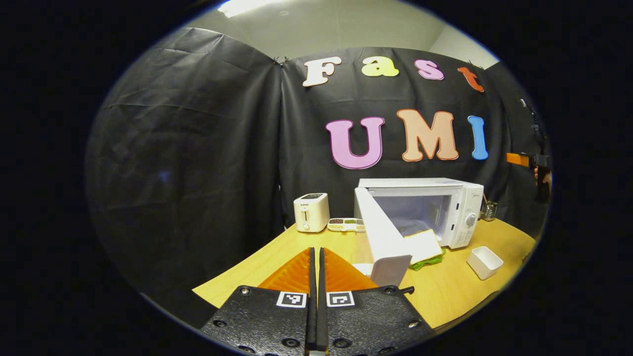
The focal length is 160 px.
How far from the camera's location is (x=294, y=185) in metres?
0.896

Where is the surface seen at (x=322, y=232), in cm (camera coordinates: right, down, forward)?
(2.3, 25.0, 64.2)

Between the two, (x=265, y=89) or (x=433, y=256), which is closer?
(x=433, y=256)

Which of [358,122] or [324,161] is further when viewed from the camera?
[324,161]

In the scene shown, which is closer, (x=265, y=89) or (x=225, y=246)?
(x=225, y=246)

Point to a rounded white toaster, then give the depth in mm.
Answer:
(312,212), 627 mm

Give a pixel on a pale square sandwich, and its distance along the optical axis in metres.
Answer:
[424, 246], 0.307 metres

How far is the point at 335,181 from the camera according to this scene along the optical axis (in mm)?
830

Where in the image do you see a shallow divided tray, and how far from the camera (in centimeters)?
(346, 224), 67.6 centimeters

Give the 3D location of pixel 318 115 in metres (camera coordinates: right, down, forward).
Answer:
(0.010, -0.414, 0.826)

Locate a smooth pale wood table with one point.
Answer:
[460, 296]

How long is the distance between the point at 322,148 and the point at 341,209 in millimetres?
394

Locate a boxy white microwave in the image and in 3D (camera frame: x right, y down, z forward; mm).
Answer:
(447, 210), at (372, 98, 330)

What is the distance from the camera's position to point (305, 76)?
2.786 feet

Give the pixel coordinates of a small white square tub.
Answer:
(485, 262)

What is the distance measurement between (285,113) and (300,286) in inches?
39.65

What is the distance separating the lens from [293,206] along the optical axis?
2.960ft

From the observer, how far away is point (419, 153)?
0.630 m

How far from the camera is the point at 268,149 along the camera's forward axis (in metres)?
0.825

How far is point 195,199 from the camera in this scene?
42.1 centimetres

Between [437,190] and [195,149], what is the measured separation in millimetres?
781

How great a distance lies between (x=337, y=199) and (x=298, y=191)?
0.743 feet

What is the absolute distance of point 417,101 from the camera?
60.2cm
